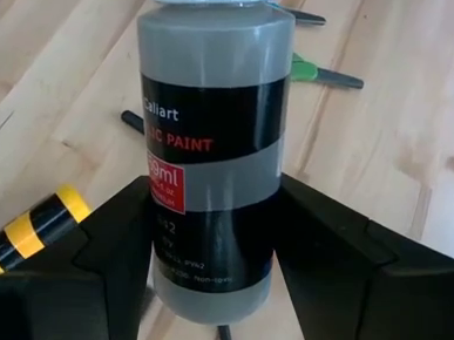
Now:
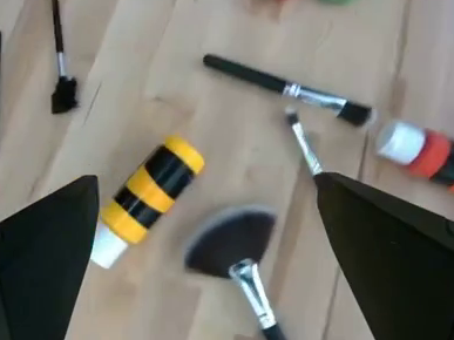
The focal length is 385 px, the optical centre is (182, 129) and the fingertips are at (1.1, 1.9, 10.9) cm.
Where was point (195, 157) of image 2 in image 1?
[84, 214]
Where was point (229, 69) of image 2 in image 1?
[144, 130]
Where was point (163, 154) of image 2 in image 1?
[52, 204]
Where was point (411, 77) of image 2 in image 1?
[313, 174]
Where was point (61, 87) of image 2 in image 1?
out of view
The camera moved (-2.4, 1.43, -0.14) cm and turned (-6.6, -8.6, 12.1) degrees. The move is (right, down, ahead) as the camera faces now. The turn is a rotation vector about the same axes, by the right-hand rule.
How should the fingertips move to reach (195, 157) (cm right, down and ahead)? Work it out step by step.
Match in image 1: (84, 214)
Lens distortion: small
Corrected for the turn = (84, 214) rotated by (6.6, 8.6, -12.1) degrees = (159, 179)
Disparity in x = 159 - 195 = -36 px
Pixels from centre = 159 - 182 = -23 px
Depth = (focal length * move right - pixels from centre * move ahead) / disparity = (385 * (-2.4) - (-23) * (-0.14)) / (-36) = (-924 - 3.22) / (-36) = -927.22 / (-36) = 25.8 cm
Right of the camera = (x - centre x) * depth / focal length = (195 - 182) * 25.8 / 385 = 0.9 cm
Down from the camera = (y - centre y) * depth / focal length = (157 - 129) * 25.8 / 385 = 1.9 cm
From the fingertips = (right, down, depth) - fingertips = (0.9, 1.9, 25.8) - (1.1, 1.9, 10.9) = (-0.2, 0.0, 14.9) cm
Between the fingers? no
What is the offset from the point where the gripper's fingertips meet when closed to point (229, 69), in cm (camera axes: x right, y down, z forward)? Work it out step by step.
Match in image 1: (144, 130)
Lens distortion: small
Corrected for the turn = (144, 130) rotated by (6.6, 8.6, -12.1) degrees = (198, 88)
Disparity in x = 198 - 229 = -31 px
Pixels from centre = 198 - 182 = 16 px
Depth = (focal length * move right - pixels from centre * move ahead) / disparity = (385 * (-2.4) - 16 * (-0.14)) / (-31) = (-924 - (-2.24)) / (-31) = -921.76 / (-31) = 29.7 cm
Right of the camera = (x - centre x) * depth / focal length = (229 - 182) * 29.7 / 385 = 3.6 cm
Down from the camera = (y - centre y) * depth / focal length = (69 - 129) * 29.7 / 385 = -4.6 cm
From the fingertips = (right, down, depth) - fingertips = (3.6, -4.6, 29.7) - (1.1, 1.9, 10.9) = (2.5, -6.5, 18.8) cm
Between the fingers? no
